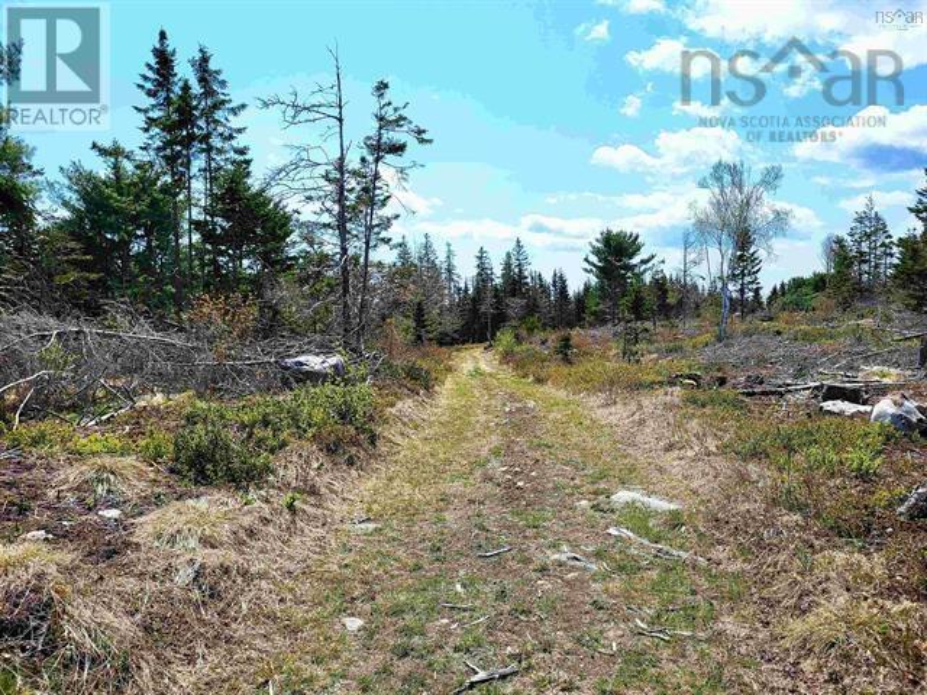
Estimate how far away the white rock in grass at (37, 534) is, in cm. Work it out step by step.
Endpoints: (21, 536), (52, 535)
Real size ≈ 26.0 cm
Apparent size = √((52 − 21)² + (536 − 535)²) = 31 px
Focal length ≈ 540 px
Depth = focal length × real size ÷ apparent size = 540 × 26.0 ÷ 31 = 452.9 cm
